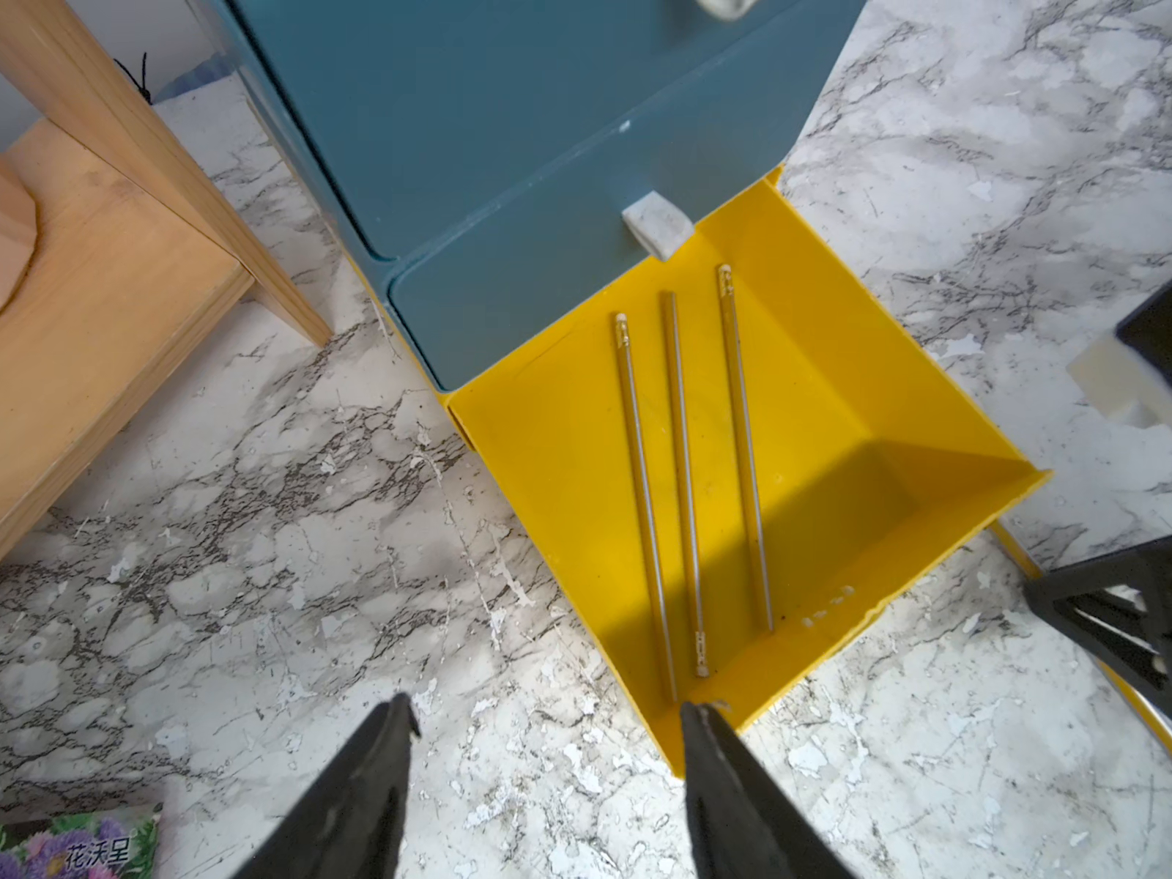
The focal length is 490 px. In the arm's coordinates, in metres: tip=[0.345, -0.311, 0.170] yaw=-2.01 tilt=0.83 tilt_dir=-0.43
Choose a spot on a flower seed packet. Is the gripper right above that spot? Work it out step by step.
Flower seed packet: at (96, 844)
Spot straight below the gripper: (546, 677)
Offset right in the image: about -0.197 m
Offset up in the image: about -0.060 m
Image right, in the arm's axes = (cos(yaw), sin(yaw)) = (cos(-2.01), sin(-2.01)) = (-0.425, -0.905)
Image up, in the arm's axes = (-sin(yaw), cos(yaw)) = (0.905, -0.425)
Move = offset right * image right + offset up * image up = -0.197 * (-0.425, -0.905) + (-0.060) * (0.905, -0.425) = (0.029, 0.204) m
Target = tip + move = (0.345, -0.311) + (0.029, 0.204) = (0.374, -0.107) m
Length of the move = sqrt(0.029^2 + 0.204^2) = 0.206 m
Lined up (within 0.02 m)? 0.206 >= 0.02, so no
